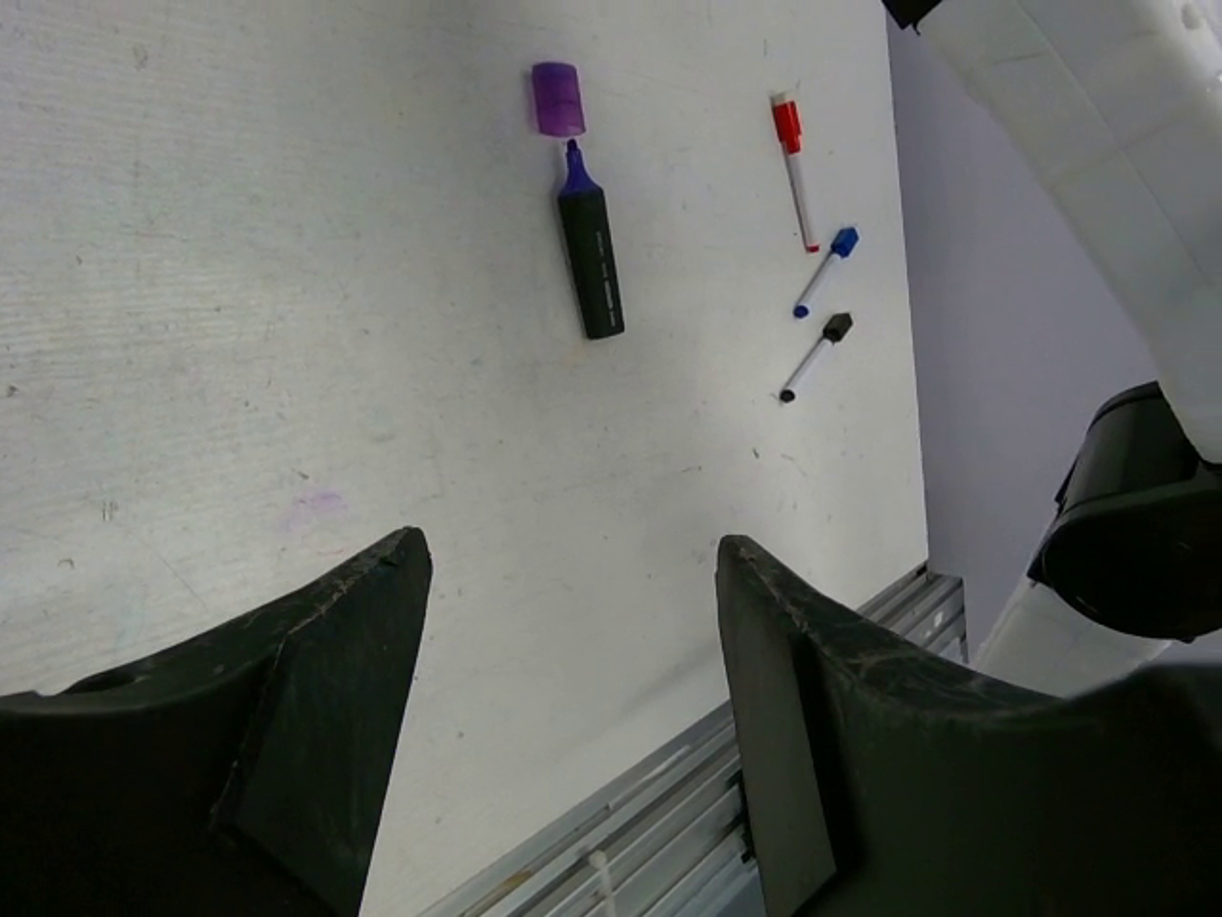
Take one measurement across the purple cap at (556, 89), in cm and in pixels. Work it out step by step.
True span: about 3.5 cm
Opposite edges: (552, 61), (563, 137)
Span in pixels = sqrt((563 - 552)^2 + (137 - 61)^2) = 77 px
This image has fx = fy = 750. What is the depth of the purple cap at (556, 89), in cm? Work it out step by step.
Depth = focal length * true span / span in pixels = 750 * 3.5 / 77 = 34.1 cm
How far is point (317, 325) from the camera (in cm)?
29.3
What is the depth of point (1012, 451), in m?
0.688
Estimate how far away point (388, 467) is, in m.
0.315
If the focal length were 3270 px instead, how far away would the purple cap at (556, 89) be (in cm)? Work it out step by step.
Depth = focal length * true span / span in pixels = 3270 * 3.5 / 77 = 148.6 cm
